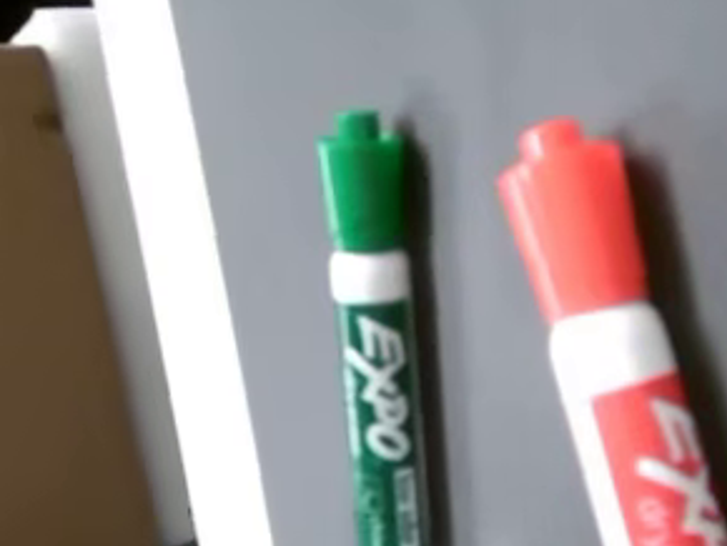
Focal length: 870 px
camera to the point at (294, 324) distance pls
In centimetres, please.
25.9
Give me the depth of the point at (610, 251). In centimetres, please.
11.7
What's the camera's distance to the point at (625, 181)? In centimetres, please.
12.1
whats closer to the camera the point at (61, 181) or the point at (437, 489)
point at (437, 489)
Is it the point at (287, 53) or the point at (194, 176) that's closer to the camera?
point at (287, 53)
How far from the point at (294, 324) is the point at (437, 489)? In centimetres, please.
8.0
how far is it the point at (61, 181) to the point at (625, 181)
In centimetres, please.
56.4
